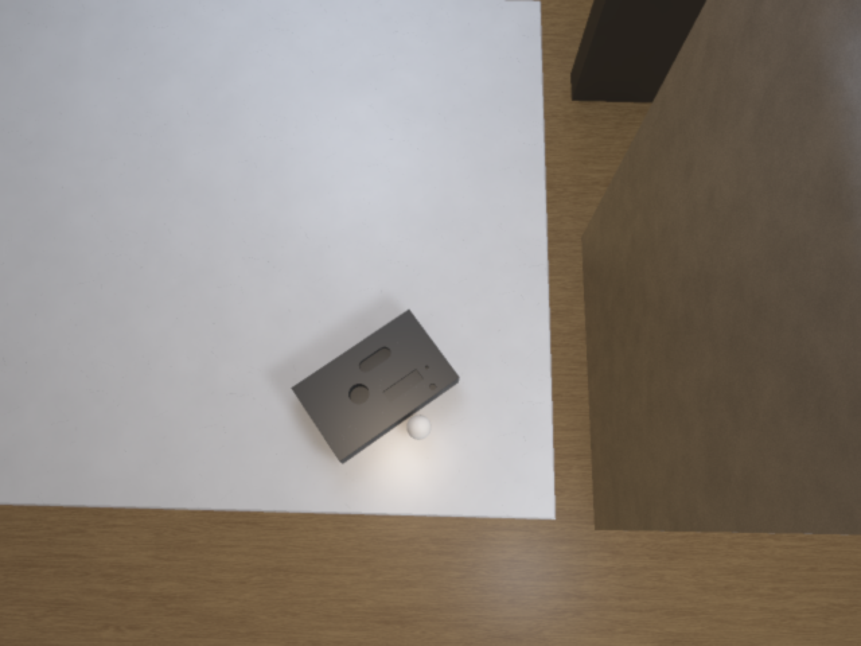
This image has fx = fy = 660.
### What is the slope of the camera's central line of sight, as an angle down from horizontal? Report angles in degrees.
roughly 73°

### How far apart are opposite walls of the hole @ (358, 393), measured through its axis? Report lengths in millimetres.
roughly 27 millimetres

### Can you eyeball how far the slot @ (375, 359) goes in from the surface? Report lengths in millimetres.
roughly 10 millimetres

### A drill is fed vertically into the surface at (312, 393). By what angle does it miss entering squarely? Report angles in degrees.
roughly 0°

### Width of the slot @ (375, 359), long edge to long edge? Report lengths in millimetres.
roughly 18 millimetres

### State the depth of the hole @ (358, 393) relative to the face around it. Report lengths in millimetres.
roughly 21 millimetres

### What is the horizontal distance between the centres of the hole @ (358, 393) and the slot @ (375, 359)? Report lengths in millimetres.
roughly 50 millimetres

